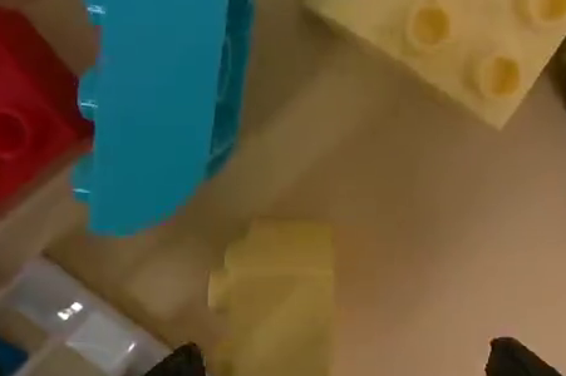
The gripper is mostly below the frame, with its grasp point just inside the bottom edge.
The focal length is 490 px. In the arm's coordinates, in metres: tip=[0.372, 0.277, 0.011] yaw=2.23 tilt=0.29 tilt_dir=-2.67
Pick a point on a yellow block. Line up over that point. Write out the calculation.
Yellow block: pixel (280, 355)
Where the gripper would land: (342, 301)
Error right in the picture ~ -0.014 m
Error up in the picture ~ 0.002 m
Picture right, in the arm's axes = (cos(yaw), sin(yaw)) = (cos(2.23), sin(2.23)) = (-0.612, 0.790)
Picture up, in the arm's axes = (-sin(yaw), cos(yaw)) = (-0.790, -0.612)
Move = error right * picture right + error up * picture up = -0.014 * (-0.612, 0.790) + 0.002 * (-0.790, -0.612) = (0.007, -0.012) m
Goal = tip + move = (0.372, 0.277) + (0.007, -0.012) = (0.379, 0.265) m
Distance to move = sqrt(0.007**2 + (-0.012)**2) = 0.014 m
Lined up before moving (within 0.02 m)? 0.014 < 0.02, so yes
